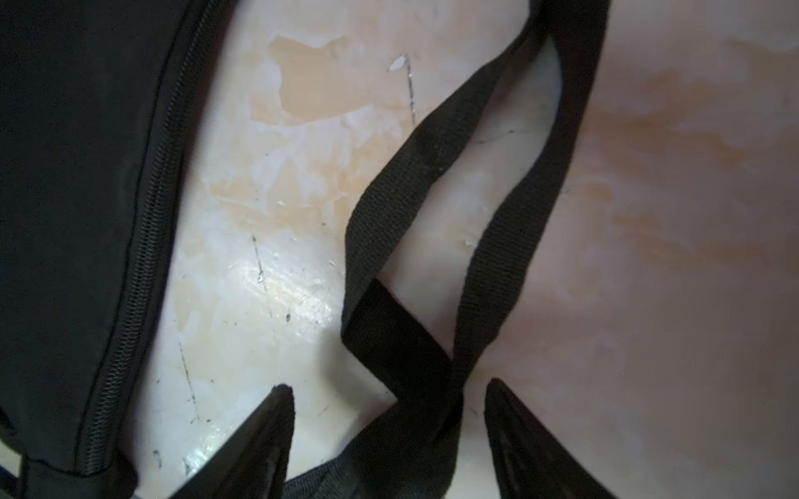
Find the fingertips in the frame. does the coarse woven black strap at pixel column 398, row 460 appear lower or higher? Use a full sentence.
The coarse woven black strap at pixel column 398, row 460 is lower in the frame.
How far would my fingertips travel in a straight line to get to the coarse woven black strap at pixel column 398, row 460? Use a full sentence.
The distance separating the coarse woven black strap at pixel column 398, row 460 from the fingertips is 25 millimeters.
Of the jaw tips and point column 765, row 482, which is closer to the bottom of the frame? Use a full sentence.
Point column 765, row 482 is nearer the bottom of the frame than the jaw tips.
